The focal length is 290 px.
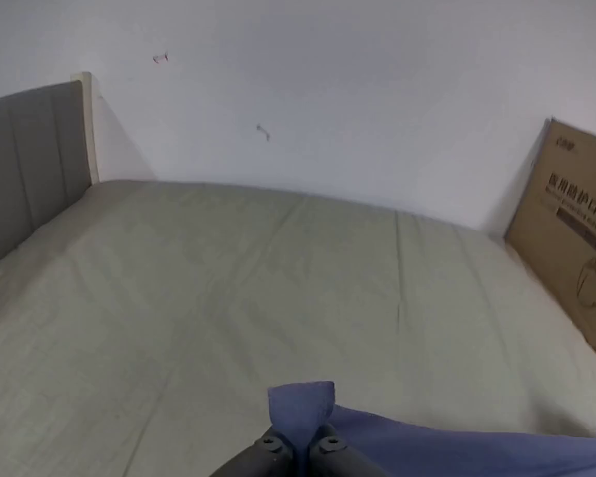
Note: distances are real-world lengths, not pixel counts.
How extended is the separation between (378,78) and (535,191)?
2.171 ft

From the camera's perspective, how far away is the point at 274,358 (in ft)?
1.213

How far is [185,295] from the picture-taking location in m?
0.464

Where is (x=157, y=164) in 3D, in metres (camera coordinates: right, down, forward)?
(-0.456, -0.259, 0.890)

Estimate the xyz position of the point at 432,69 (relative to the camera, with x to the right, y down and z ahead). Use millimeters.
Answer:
(386, -525, 742)

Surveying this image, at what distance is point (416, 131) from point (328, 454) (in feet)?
3.059

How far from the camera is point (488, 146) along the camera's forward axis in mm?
834

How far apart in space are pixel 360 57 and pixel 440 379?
2.702 ft

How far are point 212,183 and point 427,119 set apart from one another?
701 millimetres

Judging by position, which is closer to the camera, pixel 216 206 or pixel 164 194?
pixel 216 206

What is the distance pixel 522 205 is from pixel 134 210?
129.9cm

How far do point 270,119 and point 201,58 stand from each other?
284 mm

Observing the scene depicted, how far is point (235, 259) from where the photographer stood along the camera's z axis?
1.900ft

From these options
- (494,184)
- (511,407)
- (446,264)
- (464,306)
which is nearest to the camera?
(511,407)

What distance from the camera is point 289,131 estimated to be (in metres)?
0.853

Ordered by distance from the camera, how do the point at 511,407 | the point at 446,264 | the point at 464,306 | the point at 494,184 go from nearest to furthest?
the point at 511,407 → the point at 464,306 → the point at 446,264 → the point at 494,184

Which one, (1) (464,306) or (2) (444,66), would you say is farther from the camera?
(2) (444,66)

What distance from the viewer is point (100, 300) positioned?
1.401 ft

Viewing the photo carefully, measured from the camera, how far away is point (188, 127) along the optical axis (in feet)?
2.760

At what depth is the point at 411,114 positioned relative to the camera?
2.667 feet

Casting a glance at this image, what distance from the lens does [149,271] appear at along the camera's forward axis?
51.7 centimetres

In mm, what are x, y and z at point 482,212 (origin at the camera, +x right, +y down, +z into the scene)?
(664, -123, 940)
